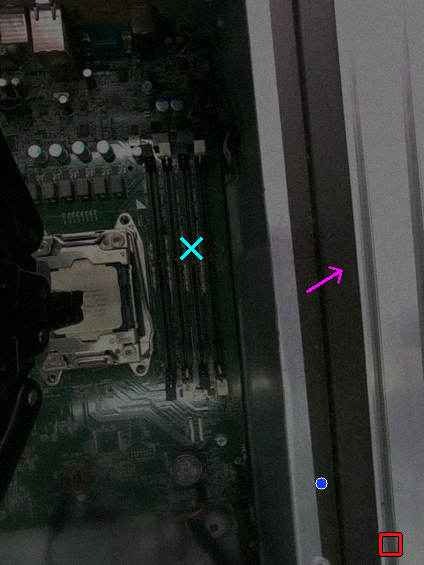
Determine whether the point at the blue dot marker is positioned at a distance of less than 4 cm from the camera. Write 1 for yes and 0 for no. 0
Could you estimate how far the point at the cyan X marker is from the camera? 21.9 cm
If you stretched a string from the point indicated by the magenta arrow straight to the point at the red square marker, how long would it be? 28.5 cm
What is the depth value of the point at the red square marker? 25.3 cm
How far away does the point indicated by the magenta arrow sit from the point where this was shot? 7.3 cm
